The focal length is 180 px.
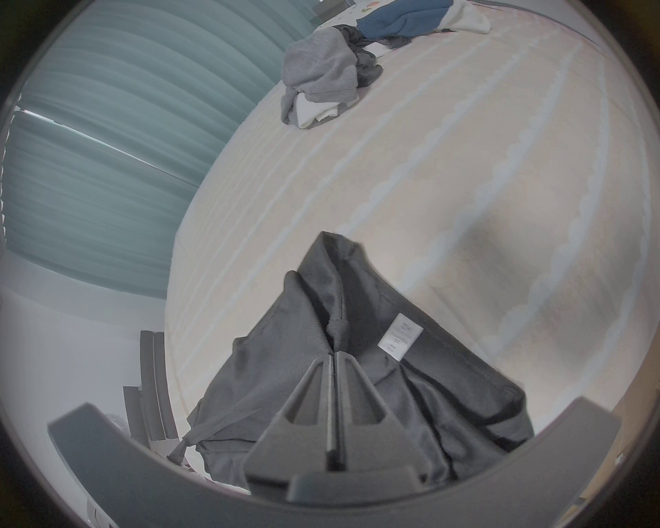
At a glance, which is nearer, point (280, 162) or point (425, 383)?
point (425, 383)

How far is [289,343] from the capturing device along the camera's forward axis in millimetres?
166

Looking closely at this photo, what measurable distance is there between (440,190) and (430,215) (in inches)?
0.97

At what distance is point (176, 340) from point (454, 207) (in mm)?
830

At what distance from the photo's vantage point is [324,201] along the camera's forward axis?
201 mm

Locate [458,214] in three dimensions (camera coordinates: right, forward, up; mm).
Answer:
(99, 116, 39)

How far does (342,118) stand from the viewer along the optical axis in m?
0.230

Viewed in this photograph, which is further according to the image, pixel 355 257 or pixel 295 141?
pixel 295 141

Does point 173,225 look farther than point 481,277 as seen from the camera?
Yes

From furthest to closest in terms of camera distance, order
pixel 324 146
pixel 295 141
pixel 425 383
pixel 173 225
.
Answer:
1. pixel 173 225
2. pixel 295 141
3. pixel 324 146
4. pixel 425 383

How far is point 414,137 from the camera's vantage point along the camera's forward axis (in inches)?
5.97

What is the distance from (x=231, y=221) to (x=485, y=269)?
43.5cm

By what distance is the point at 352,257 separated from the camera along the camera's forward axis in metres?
0.156

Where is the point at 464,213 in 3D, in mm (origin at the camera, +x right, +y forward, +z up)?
(103, 113, 39)

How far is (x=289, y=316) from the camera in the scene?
17.0 centimetres

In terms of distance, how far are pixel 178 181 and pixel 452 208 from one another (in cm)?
168.3

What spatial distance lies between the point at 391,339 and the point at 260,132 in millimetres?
632

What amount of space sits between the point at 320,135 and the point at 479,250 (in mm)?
271

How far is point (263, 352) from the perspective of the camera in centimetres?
19.1

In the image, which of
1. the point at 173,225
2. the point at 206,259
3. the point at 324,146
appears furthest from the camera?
the point at 173,225

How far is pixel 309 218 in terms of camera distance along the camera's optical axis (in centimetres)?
20.9

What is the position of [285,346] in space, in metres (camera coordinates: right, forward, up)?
(-0.045, 0.169, -0.083)

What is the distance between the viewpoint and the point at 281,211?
0.817ft
